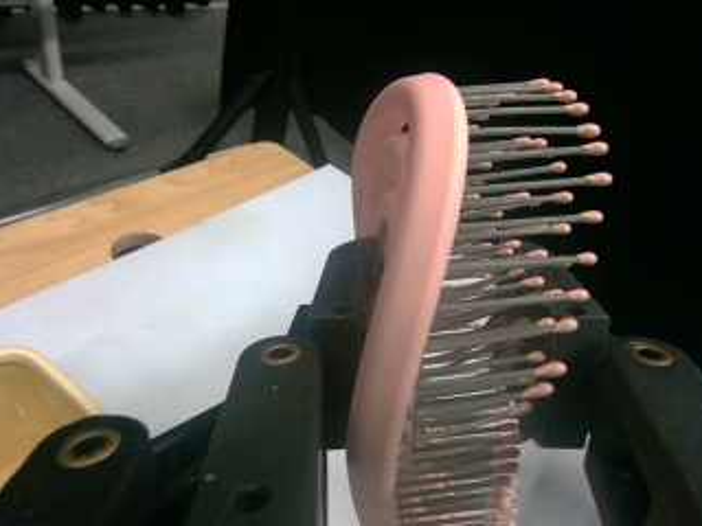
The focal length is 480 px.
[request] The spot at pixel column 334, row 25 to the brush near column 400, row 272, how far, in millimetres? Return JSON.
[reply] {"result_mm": 1348}
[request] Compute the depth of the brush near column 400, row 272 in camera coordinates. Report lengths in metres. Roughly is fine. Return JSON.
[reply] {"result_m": 0.06}
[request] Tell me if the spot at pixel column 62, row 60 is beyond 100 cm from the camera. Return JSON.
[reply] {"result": true}
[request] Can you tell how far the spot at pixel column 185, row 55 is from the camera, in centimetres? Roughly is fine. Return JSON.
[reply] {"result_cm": 200}
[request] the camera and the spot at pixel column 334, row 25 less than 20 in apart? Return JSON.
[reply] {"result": false}
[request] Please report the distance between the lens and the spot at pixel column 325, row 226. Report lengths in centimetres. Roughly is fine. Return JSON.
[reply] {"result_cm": 51}
